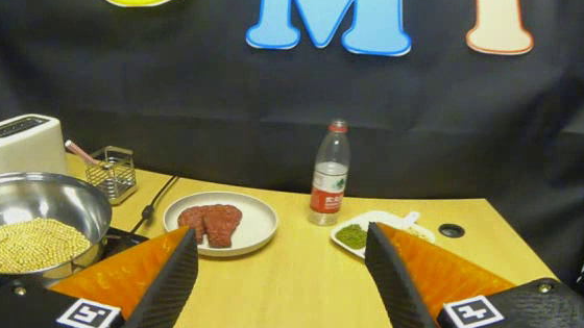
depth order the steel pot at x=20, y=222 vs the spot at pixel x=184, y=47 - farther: The spot at pixel x=184, y=47
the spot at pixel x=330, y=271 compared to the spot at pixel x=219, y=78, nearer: The spot at pixel x=330, y=271
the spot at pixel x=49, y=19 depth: 62.3cm
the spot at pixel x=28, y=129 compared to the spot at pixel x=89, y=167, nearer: The spot at pixel x=28, y=129
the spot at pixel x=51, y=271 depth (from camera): 25.2cm
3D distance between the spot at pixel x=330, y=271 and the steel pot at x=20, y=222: 48.4cm
